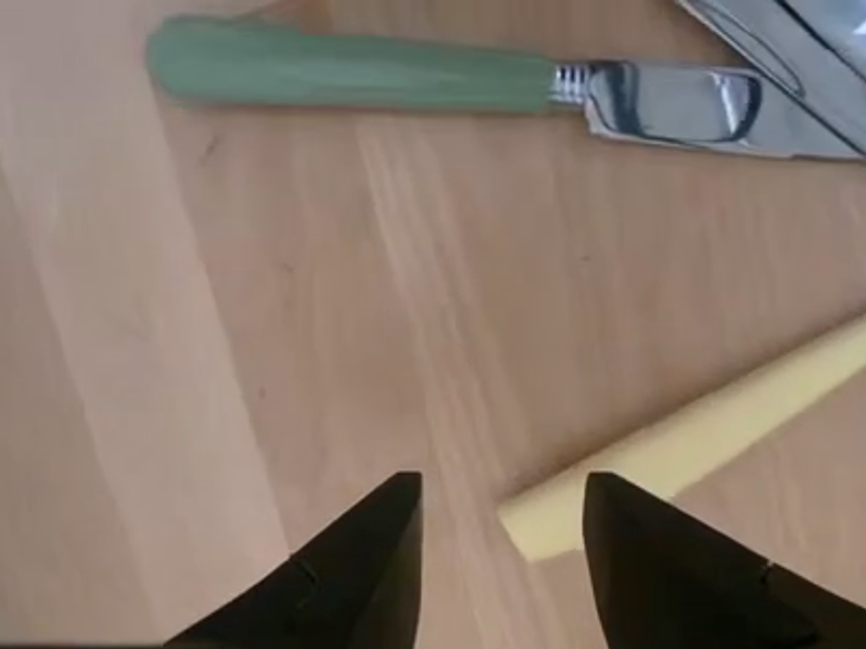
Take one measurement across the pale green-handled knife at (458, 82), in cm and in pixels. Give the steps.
Real size ≈ 16.0 cm
Edges: (147, 52), (810, 117)
Size in the image = sqrt((810 - 147)^2 + (117 - 52)^2) = 666 px
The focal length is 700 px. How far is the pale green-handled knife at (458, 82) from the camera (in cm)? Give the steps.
Depth = focal length * real size / size in the image = 700 * 16.0 / 666 = 16.8 cm
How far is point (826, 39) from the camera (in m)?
0.155
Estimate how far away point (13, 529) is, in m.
0.198
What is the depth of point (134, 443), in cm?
19.0
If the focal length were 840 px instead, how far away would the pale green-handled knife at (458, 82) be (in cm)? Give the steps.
Depth = focal length * real size / size in the image = 840 * 16.0 / 666 = 20.2 cm
